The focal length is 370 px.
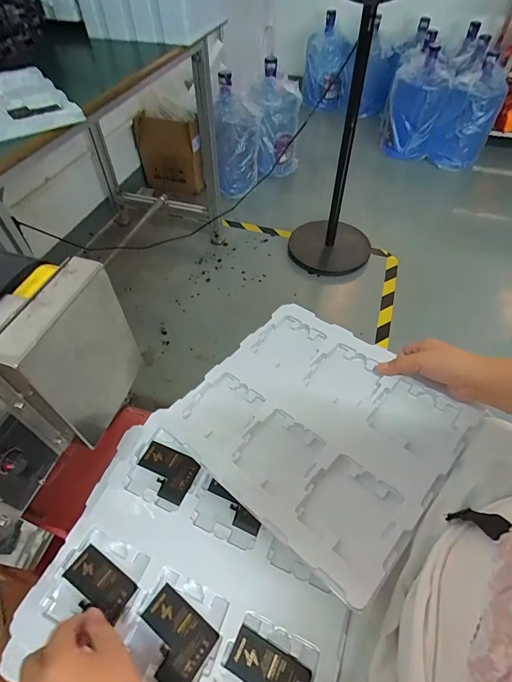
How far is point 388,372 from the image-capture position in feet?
1.601

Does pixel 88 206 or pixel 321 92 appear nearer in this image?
pixel 88 206

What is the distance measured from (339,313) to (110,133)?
4.464 ft

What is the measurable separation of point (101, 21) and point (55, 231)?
2.394ft

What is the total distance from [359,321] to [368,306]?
104 millimetres

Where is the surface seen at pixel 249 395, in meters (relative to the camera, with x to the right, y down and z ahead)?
(-0.009, 0.076, 0.509)

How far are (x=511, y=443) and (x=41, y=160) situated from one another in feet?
4.978

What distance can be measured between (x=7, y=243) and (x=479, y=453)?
0.750 meters

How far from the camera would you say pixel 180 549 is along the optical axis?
42.1 cm

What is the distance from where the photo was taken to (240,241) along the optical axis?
62.54 inches

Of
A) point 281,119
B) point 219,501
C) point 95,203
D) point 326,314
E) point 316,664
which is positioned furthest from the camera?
point 281,119

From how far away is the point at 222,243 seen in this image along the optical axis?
1.585 m

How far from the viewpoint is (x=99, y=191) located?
1.540 m

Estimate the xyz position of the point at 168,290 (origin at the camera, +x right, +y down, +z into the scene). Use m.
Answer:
(-0.339, -0.196, 1.424)

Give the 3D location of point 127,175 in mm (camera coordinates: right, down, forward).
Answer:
(-655, -845, 1869)

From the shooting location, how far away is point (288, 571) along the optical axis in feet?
1.336

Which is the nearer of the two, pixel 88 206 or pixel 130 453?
pixel 130 453

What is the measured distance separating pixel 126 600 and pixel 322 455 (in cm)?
26.4

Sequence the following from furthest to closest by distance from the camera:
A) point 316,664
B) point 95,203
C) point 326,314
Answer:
point 95,203, point 326,314, point 316,664

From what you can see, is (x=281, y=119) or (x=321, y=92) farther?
(x=321, y=92)

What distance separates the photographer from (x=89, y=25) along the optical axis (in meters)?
0.905

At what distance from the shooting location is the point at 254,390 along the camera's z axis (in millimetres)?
511

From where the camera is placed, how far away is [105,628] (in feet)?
1.067
